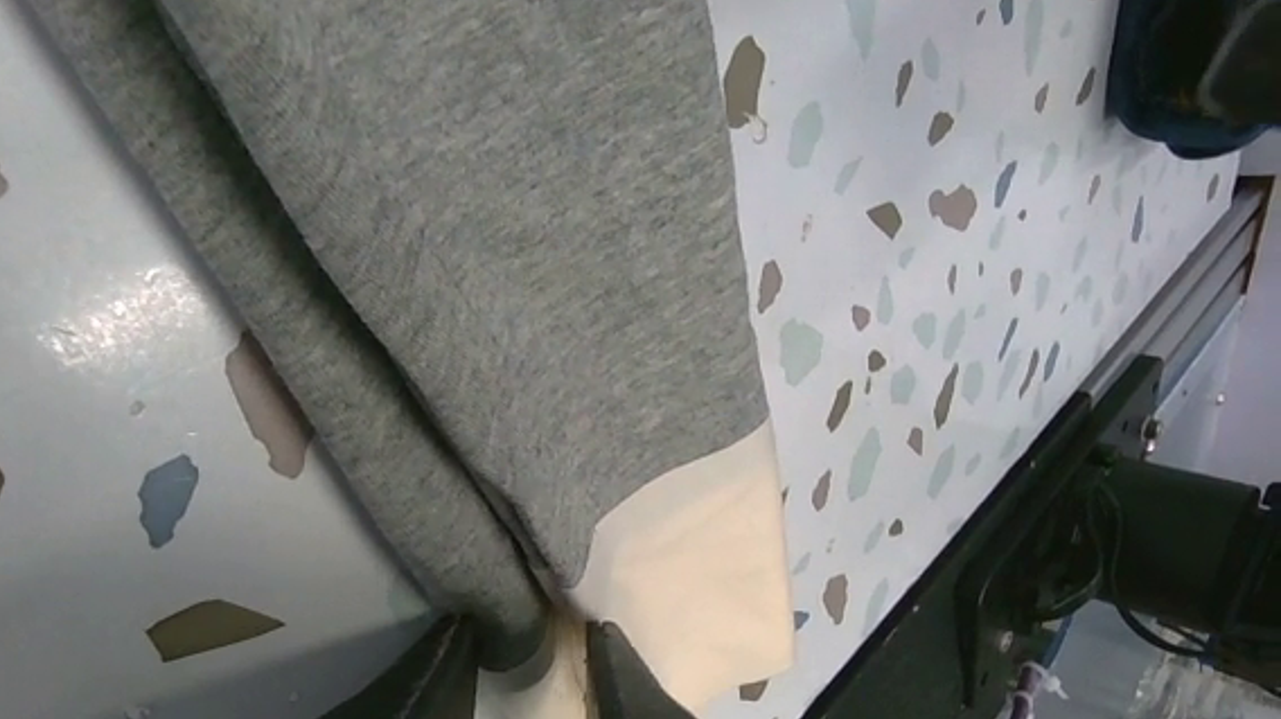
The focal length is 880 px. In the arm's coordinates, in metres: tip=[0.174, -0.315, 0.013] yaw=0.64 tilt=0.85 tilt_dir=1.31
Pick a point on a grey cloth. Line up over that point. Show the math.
Grey cloth: pixel (472, 134)
Spot straight below the gripper: (518, 632)
Offset right in the image ≈ -0.010 m
Offset up in the image ≈ 0.079 m
Image right, in the arm's axes = (cos(yaw), sin(yaw)) = (cos(0.64), sin(0.64)) = (0.802, 0.597)
Image up, in the arm's axes = (-sin(yaw), cos(yaw)) = (-0.597, 0.802)
Move = offset right * image right + offset up * image up = -0.010 * (0.802, 0.597) + 0.079 * (-0.597, 0.802) = (-0.055, 0.057) m
New position = tip + move = (0.174, -0.315) + (-0.055, 0.057) = (0.119, -0.258) m
Distance to move = sqrt((-0.055)^2 + 0.057^2) = 0.079 m
Lined up to begin with (within 0.02 m)? 0.079 >= 0.02, so no
